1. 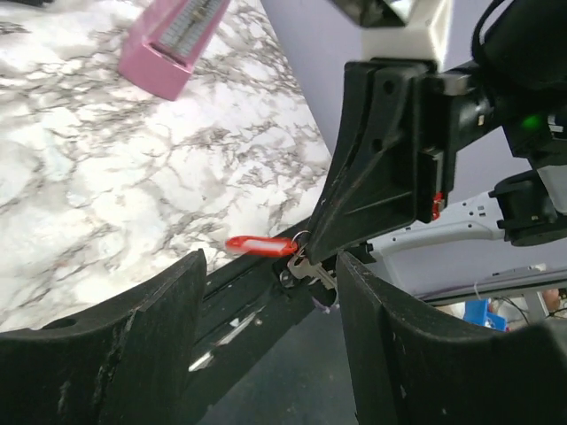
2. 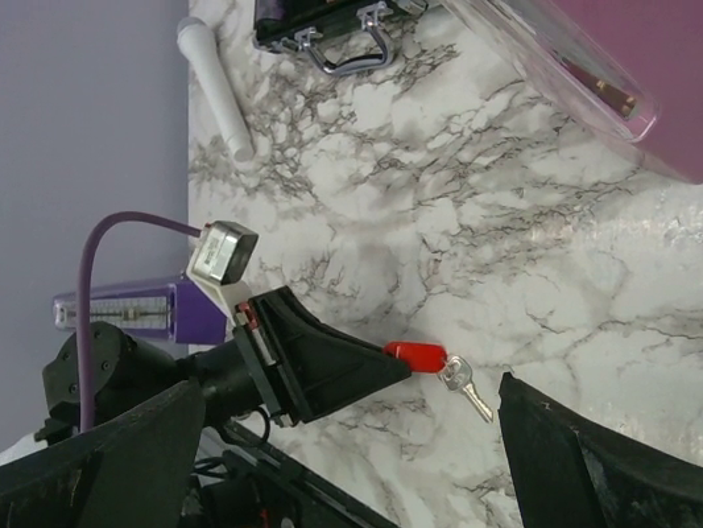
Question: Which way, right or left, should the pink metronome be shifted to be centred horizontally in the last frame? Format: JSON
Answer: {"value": "left"}

